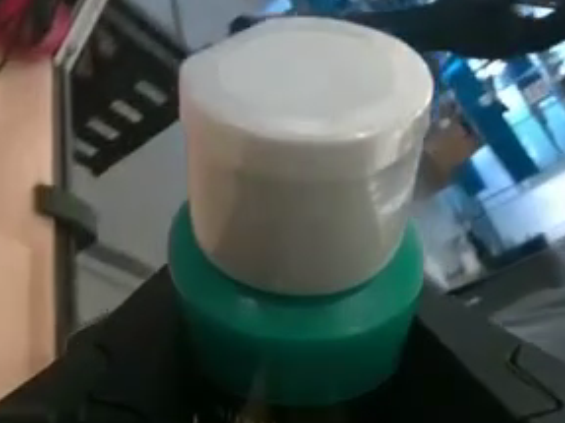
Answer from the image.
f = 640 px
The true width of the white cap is 2.6 cm.
